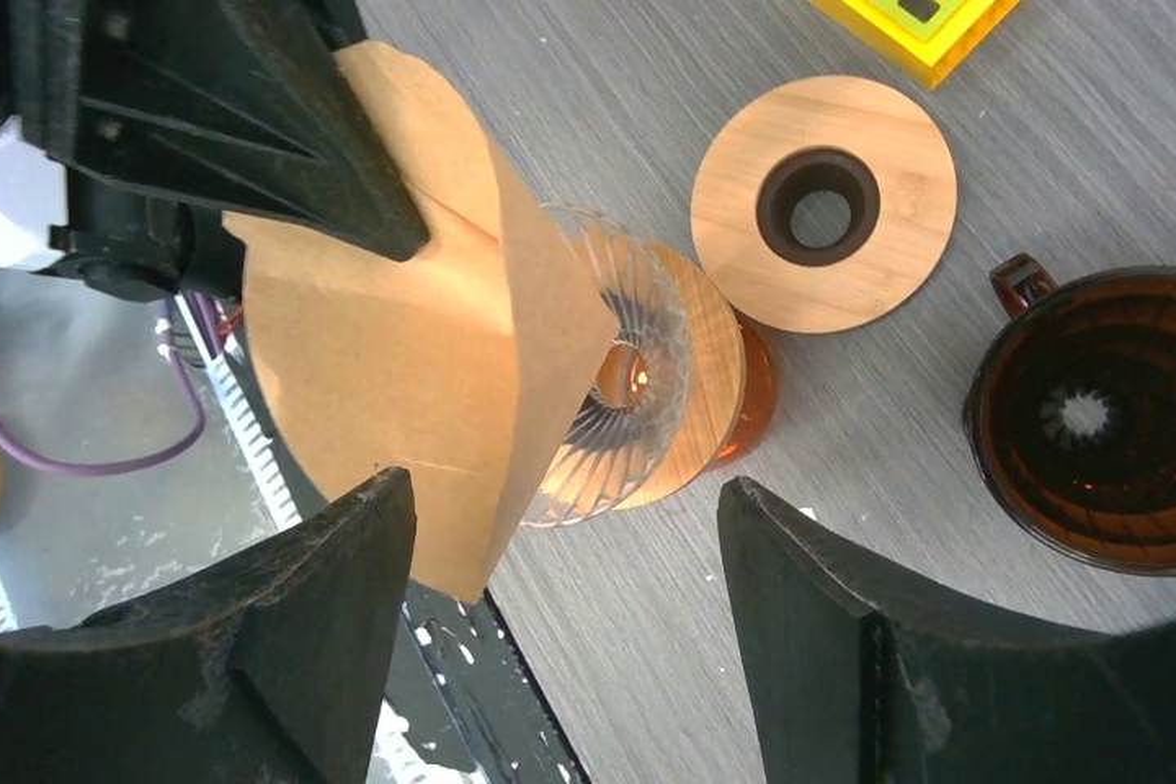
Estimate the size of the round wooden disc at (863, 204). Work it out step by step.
Real size ≈ 11.9 cm
Edge pixels: (691, 204), (956, 204)
Size in pixels = 956 - 691 = 265 px
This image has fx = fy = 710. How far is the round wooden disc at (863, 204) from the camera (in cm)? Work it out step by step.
Depth = focal length × real size / size in pixels = 710 × 11.9 / 265 = 31.9 cm
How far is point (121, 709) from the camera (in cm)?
5.4
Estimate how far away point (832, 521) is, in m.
0.359
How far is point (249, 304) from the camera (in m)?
0.188
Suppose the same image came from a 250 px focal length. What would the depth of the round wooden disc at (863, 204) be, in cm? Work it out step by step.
Depth = focal length × real size / size in pixels = 250 × 11.9 / 265 = 11.2 cm
